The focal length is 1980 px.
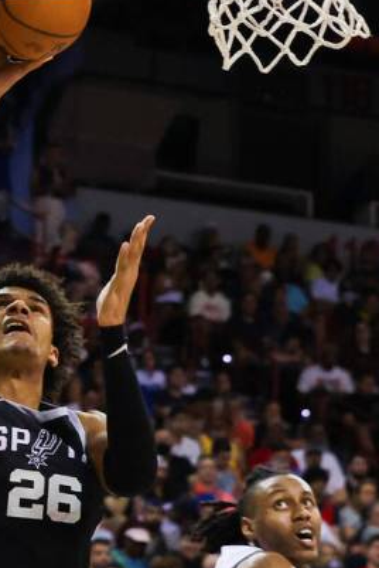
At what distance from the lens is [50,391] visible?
5.25 metres

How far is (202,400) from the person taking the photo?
1528 cm

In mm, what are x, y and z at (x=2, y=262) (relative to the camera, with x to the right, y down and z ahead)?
(-1632, -185, 17259)

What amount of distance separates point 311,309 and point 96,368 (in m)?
3.94

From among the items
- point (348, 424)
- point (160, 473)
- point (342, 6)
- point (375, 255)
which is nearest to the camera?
point (342, 6)

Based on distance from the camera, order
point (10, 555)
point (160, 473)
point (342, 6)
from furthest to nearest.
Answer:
point (160, 473)
point (342, 6)
point (10, 555)

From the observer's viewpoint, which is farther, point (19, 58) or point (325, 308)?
point (325, 308)

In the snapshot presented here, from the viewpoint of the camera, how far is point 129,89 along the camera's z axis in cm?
2153

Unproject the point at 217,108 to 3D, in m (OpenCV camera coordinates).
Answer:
(0.31, -1.98, 22.42)

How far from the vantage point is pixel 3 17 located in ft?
15.2

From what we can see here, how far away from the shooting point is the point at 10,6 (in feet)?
15.2

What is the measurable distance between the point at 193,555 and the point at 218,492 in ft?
2.82

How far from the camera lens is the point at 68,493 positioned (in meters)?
4.68

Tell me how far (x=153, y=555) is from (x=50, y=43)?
7.90 meters

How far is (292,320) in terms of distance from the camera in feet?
59.0

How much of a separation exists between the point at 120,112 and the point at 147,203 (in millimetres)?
1648

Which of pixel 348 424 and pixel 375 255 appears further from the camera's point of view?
pixel 375 255

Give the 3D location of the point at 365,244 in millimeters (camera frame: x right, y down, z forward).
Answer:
(1762, -396, 19896)

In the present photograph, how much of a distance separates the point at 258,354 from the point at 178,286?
100 cm

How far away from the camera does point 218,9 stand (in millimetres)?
6295

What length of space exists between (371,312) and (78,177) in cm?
362

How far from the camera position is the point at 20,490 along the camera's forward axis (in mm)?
4623

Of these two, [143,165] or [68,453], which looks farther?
[143,165]
